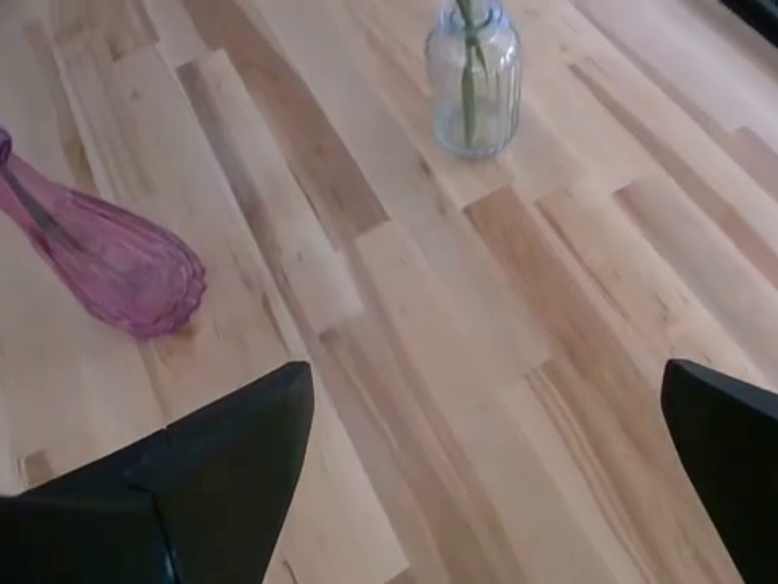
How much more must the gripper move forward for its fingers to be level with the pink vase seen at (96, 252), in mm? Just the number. 177
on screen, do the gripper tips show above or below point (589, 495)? above
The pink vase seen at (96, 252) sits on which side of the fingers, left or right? left
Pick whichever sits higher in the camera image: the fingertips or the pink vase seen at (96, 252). the pink vase seen at (96, 252)
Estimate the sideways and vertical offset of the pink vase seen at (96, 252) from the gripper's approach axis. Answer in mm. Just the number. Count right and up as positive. (-201, -23)
